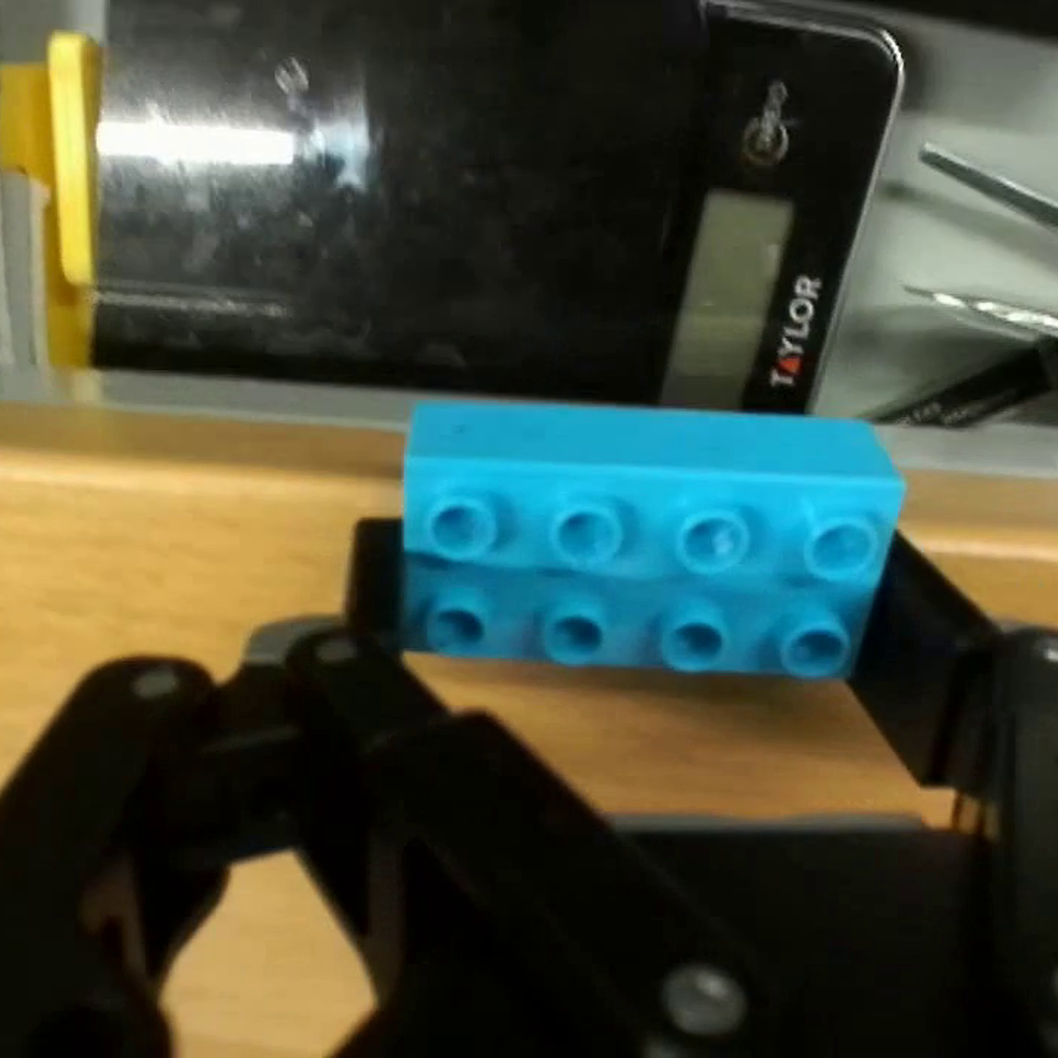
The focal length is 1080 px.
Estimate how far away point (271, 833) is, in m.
0.119
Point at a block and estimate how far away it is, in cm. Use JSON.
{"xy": [626, 494], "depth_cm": 14.1}
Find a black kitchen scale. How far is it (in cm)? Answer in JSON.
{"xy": [476, 196], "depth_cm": 28.8}
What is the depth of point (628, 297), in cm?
29.1
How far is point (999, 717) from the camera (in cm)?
10.4
